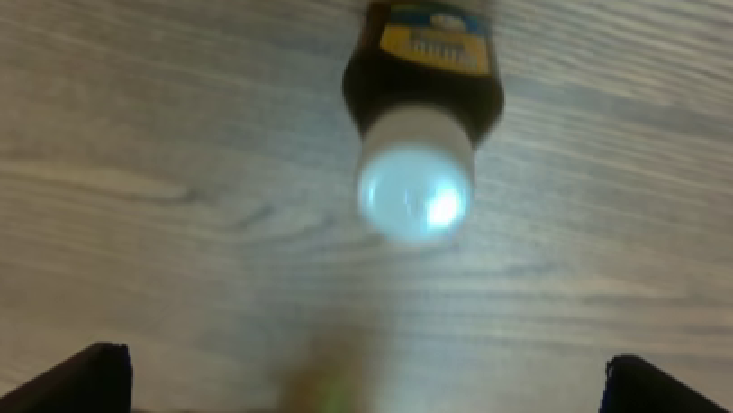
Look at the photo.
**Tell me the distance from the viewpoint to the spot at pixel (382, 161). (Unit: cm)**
About 13.8 cm.

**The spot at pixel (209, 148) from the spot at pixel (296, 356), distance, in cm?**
Roughly 14.3 cm.

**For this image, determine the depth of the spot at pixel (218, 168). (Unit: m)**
Estimated at 0.282 m.

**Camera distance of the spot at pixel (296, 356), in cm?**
35.3 cm from the camera.

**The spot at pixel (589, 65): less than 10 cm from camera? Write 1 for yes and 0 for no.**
0

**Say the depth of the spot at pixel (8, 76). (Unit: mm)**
266 mm, roughly.

